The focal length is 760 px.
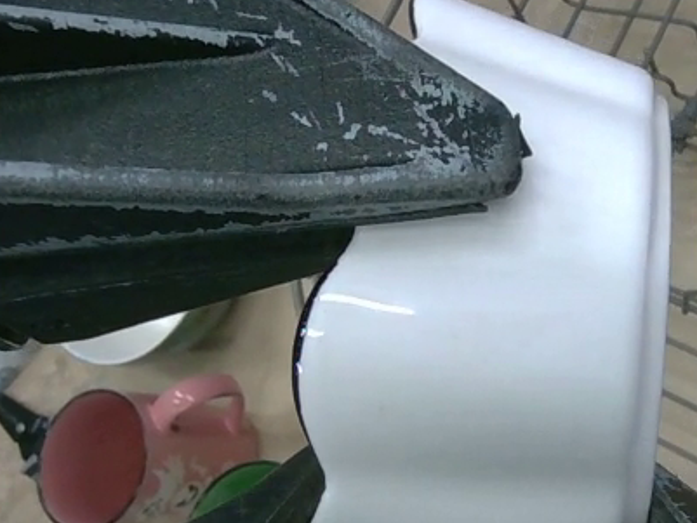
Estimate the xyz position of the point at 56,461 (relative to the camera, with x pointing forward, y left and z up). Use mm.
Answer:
(518, 182, -127)

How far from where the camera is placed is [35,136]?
0.098 m

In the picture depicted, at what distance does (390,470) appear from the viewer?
0.099 m

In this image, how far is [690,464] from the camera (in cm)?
41.9

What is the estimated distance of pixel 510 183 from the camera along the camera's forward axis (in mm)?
97

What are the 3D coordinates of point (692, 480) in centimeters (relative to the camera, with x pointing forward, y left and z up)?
(41.8, -20.3, -13.0)

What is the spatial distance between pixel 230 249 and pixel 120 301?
0.025m

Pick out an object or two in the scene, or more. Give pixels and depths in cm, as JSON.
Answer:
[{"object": "bowl", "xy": [485, 393], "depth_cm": 9.5}]

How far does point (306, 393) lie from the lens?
3.85 inches

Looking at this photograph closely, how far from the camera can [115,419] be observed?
0.509 m

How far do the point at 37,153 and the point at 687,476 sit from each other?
0.424 metres

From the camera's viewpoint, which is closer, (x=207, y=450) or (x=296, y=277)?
(x=296, y=277)

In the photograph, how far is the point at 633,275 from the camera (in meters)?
0.096

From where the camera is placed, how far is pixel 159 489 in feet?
1.588

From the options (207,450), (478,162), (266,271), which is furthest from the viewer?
(207,450)

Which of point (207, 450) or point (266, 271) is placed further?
point (207, 450)

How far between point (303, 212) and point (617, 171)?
4.5cm

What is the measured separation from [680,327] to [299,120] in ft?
1.319
